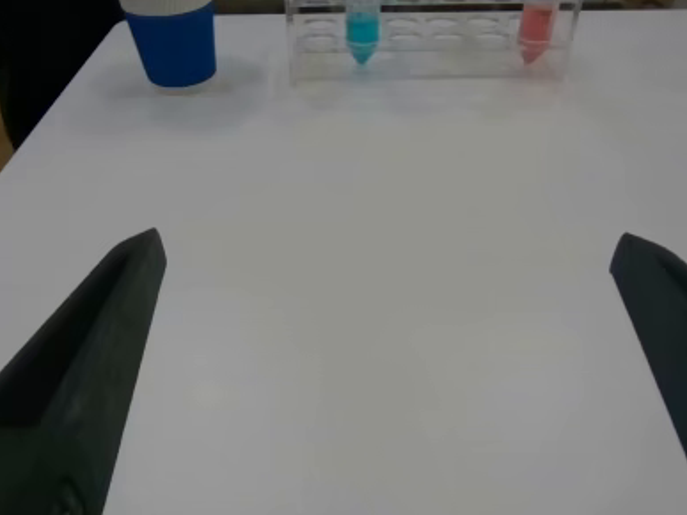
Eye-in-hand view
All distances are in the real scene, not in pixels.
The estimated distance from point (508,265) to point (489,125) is 16.0 centimeters.
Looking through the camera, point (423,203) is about 37.2 centimeters away.
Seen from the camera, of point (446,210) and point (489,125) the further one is point (489,125).
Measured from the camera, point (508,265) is 32.8 centimeters away.
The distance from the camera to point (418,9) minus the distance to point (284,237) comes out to 15.3 centimeters.
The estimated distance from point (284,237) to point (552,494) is 20.1 centimeters.
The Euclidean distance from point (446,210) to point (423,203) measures 1.6 centimeters.
